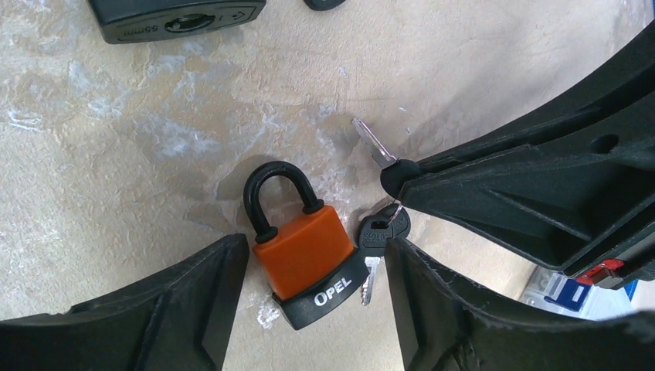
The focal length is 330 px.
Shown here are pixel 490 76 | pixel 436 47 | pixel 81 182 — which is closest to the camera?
pixel 81 182

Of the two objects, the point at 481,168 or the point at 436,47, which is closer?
the point at 481,168

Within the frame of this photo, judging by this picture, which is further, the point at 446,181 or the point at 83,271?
the point at 446,181

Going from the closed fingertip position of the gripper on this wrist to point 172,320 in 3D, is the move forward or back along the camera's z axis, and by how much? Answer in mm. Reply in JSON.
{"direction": "back", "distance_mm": 70}

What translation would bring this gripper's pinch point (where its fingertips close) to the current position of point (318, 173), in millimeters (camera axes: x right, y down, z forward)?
(1, -31, 23)

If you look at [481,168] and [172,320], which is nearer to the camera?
[172,320]

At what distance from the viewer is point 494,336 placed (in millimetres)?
52

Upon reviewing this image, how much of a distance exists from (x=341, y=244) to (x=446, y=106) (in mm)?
117

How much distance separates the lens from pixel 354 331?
193 millimetres

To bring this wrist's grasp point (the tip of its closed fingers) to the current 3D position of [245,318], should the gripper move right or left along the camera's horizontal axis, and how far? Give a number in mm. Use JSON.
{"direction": "left", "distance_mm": 34}

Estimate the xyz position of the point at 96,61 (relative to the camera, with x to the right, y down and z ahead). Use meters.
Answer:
(-0.086, -0.046, 0.121)

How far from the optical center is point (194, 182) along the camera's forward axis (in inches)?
5.58

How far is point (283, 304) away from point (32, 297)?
0.301 ft

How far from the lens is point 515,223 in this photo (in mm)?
158

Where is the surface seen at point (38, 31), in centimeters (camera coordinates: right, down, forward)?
(-10.0, -5.3, 11.2)

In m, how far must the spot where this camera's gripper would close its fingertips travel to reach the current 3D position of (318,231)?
0.006

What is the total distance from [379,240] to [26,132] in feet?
0.51

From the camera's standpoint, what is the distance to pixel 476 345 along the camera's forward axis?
0.192 feet

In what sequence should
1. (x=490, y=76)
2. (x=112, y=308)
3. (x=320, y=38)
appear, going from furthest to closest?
(x=490, y=76)
(x=320, y=38)
(x=112, y=308)

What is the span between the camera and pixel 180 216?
140 millimetres

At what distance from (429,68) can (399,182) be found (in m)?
0.08

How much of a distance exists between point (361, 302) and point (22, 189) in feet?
0.53

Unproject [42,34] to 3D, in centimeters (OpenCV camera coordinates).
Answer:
(-9.9, -5.2, 11.3)

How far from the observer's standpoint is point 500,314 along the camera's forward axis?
65 mm

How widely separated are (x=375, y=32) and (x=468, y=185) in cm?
9.6

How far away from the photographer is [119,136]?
12.7 centimetres

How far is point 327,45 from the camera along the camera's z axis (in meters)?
0.17
